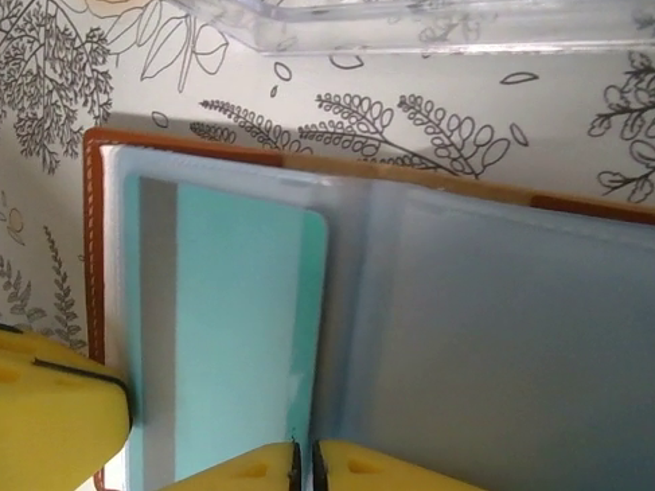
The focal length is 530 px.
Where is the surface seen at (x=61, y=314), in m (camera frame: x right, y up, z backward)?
(-0.078, -0.020, -0.149)

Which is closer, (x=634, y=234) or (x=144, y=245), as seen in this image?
(x=634, y=234)

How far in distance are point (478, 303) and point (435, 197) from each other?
0.053ft

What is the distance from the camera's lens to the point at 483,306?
72 millimetres

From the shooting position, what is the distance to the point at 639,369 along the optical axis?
0.208ft

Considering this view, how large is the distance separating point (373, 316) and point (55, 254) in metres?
0.107

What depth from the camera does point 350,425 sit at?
3.46 inches

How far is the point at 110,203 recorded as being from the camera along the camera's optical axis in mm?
121

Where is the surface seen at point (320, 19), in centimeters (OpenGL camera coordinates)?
(-0.1, 3.9, -9.3)

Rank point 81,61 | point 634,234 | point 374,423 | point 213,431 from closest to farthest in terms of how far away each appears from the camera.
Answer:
point 634,234 → point 374,423 → point 213,431 → point 81,61

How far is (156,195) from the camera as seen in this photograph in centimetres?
10.8

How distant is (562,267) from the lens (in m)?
0.067

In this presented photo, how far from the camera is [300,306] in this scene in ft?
0.295

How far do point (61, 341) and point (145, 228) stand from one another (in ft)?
0.215

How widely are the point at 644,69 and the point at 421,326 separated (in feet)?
0.147

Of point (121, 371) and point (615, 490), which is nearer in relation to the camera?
point (615, 490)

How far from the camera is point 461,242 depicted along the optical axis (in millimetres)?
73
